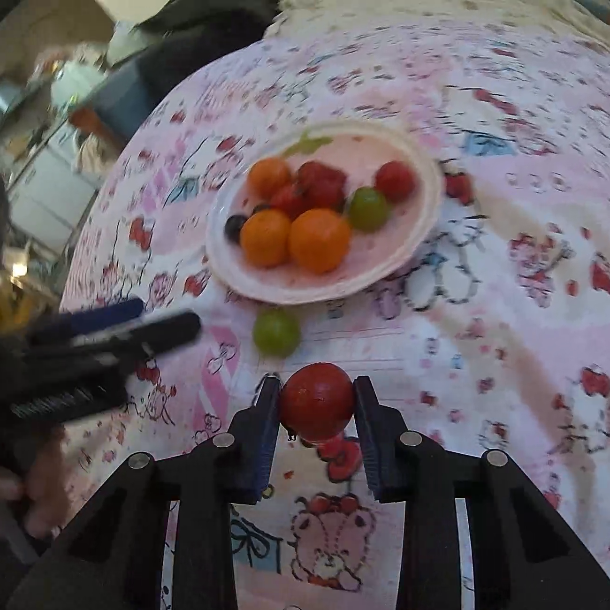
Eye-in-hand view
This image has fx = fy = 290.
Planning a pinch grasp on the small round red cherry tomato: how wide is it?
2.9 centimetres
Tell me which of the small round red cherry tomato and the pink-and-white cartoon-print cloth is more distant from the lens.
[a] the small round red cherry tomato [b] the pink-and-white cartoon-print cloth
b
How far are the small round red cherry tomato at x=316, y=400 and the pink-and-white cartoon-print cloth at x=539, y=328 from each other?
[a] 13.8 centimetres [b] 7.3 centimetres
a
